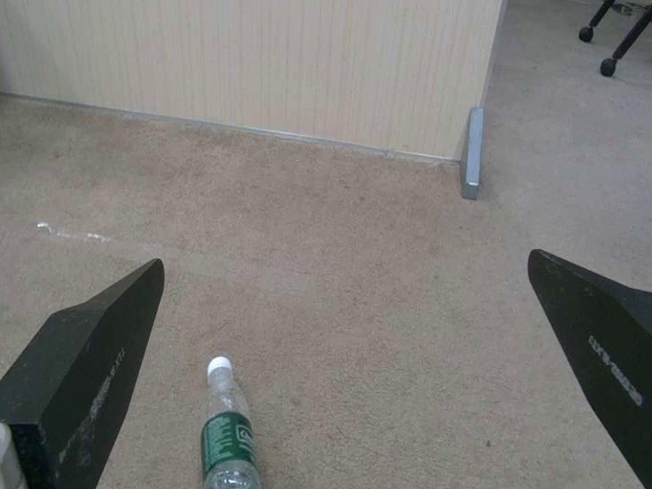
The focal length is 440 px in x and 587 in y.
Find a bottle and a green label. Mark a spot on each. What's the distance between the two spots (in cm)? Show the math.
Bottle: pixel (232, 479), depth: about 44.9 cm
Green label: pixel (225, 437), depth: about 47.5 cm
Difference in the image plane: about 2.7 cm
Depth difference = 47.5 - 44.9 = 2.6 cm
Distance = sqrt(difference in the image plane^2 + depth difference^2) = sqrt(2.7^2 + 2.6^2) = 3.7 cm
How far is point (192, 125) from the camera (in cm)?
110.5
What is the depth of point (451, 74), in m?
1.013
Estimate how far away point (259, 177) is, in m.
0.966
